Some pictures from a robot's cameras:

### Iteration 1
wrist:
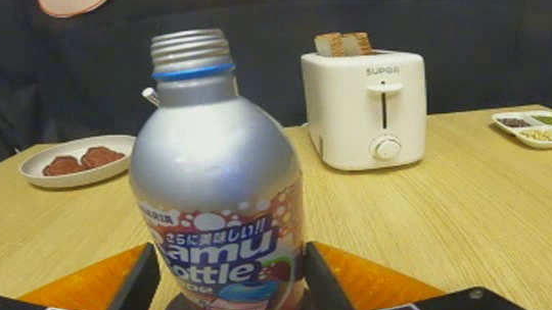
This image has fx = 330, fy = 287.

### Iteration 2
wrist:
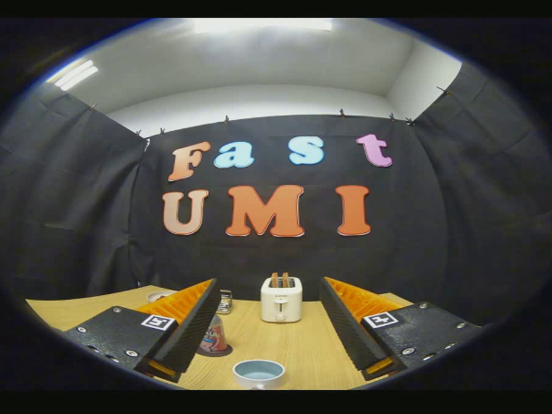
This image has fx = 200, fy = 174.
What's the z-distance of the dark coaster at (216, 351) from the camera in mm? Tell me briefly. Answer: Looks like 377 millimeters.
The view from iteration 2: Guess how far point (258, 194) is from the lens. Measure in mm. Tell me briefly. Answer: 1074 millimeters, roughly.
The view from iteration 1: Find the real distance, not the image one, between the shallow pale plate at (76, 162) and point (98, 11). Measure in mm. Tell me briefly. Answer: About 545 millimeters, straight-line.
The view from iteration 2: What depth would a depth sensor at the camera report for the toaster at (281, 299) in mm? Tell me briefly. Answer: It's roughly 584 millimeters from the lens.
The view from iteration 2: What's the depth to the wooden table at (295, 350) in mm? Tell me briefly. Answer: Estimated at 409 millimeters.
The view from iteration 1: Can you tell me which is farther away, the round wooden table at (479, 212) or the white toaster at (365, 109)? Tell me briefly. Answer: My answer is the white toaster.
